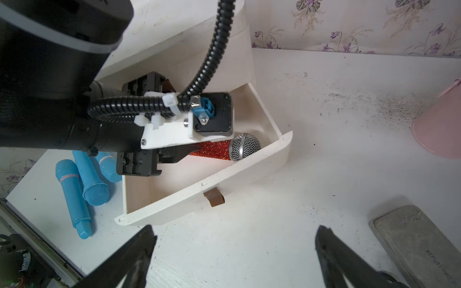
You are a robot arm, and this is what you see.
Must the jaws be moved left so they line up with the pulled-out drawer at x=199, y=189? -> Yes.
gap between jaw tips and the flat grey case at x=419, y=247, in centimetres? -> 30.6 cm.
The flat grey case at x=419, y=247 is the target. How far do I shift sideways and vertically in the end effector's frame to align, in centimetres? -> Right 26.2 cm, down 13.6 cm.
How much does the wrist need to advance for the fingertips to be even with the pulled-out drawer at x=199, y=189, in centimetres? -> 10.8 cm.
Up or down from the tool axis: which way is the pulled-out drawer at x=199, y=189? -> Down.
